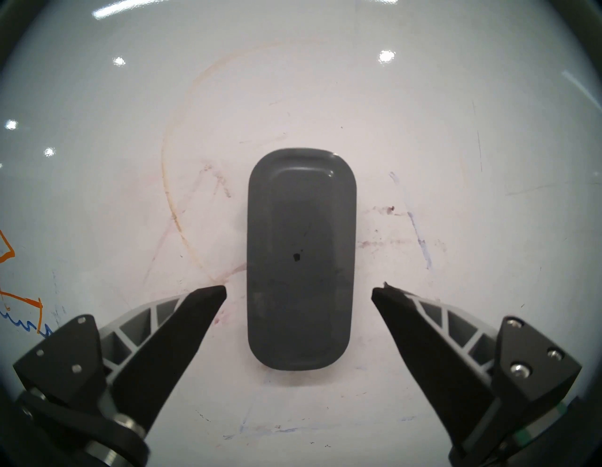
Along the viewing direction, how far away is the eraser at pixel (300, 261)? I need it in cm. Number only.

11.9

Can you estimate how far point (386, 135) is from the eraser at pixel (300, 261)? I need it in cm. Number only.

9.9

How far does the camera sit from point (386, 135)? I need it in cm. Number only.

14.3

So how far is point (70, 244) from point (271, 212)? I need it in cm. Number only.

14.8

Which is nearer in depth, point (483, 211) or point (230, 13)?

point (230, 13)

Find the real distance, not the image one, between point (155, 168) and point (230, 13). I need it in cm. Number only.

11.7

